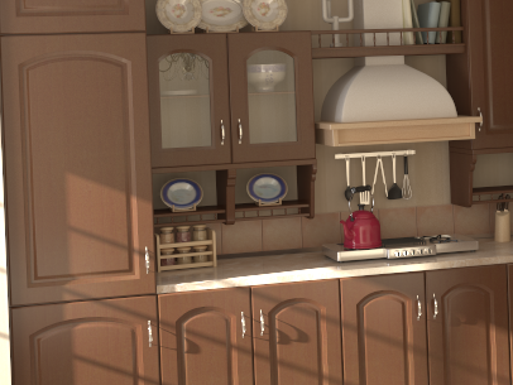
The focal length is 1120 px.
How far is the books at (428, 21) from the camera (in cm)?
558.0
